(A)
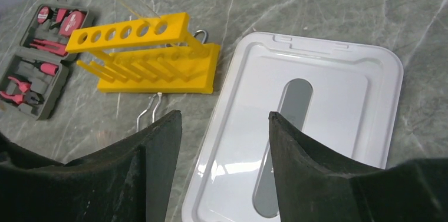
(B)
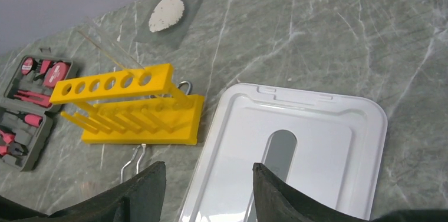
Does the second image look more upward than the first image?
yes

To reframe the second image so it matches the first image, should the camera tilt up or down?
down

